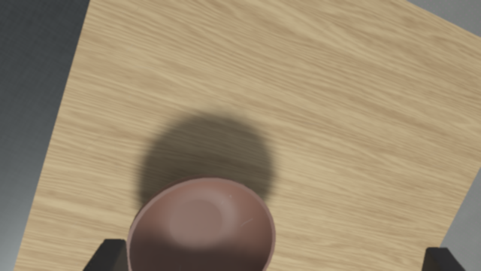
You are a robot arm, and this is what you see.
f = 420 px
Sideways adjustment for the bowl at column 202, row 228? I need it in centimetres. 5 centimetres left, approximately.
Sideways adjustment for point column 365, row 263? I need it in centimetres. 12 centimetres right, approximately.
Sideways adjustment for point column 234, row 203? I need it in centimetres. 2 centimetres left, approximately.
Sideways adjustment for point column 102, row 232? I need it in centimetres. 13 centimetres left, approximately.
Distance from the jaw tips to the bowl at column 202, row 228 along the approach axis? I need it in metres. Approximately 0.22 metres.
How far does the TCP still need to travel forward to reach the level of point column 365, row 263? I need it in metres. About 0.26 metres, forward only.
